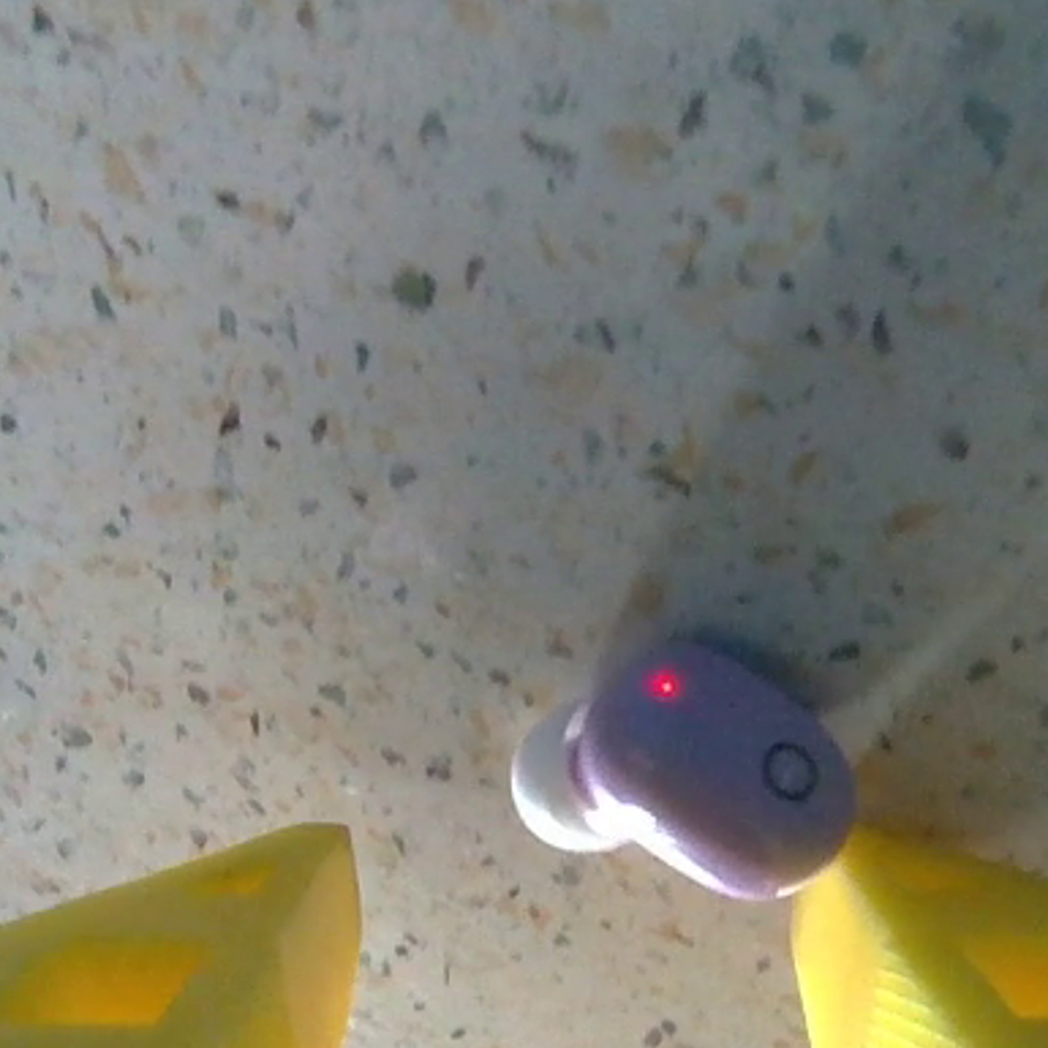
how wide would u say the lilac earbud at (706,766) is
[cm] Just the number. 1.7
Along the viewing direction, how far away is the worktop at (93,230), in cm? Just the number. 9.1
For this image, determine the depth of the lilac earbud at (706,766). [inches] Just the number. 3.1
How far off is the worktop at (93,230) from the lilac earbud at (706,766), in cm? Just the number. 6.7
